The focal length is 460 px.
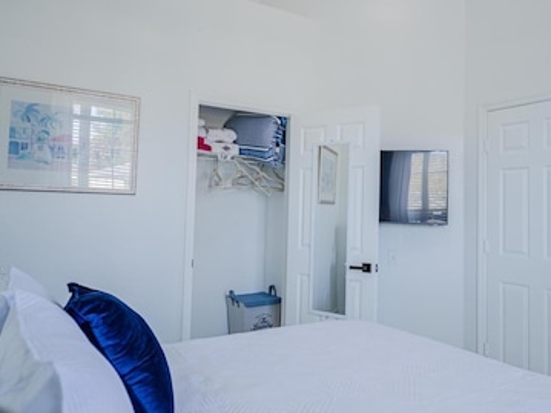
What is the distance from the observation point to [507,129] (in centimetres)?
318

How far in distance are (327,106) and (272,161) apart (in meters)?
0.71

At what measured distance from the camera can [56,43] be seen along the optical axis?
10.2ft

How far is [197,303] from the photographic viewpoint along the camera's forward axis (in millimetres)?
4324

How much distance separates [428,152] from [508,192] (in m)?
0.67

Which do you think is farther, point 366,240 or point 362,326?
point 366,240

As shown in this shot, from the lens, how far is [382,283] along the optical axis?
377 cm

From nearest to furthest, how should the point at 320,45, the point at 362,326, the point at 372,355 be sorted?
the point at 372,355
the point at 362,326
the point at 320,45

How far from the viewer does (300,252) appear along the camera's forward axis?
3823mm

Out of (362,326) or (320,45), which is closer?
(362,326)

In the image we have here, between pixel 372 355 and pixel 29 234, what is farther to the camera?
pixel 29 234

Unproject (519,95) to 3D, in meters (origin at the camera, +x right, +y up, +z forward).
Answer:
(1.77, 0.80, 3.10)

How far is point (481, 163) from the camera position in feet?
11.0

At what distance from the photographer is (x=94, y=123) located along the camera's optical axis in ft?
10.5

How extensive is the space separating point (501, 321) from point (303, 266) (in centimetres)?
158

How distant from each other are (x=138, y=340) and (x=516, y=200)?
9.18 feet

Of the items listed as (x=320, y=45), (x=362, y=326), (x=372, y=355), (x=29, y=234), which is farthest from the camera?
(x=320, y=45)

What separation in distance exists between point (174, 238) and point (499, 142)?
8.27ft

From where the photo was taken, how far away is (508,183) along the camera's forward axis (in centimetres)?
318

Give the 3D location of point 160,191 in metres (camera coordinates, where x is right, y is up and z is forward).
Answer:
(-0.81, 0.11, 3.44)

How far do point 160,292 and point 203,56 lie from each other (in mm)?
1801

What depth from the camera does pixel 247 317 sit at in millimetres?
4173

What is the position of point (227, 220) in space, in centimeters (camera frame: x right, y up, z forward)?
(-43, -13, 450)
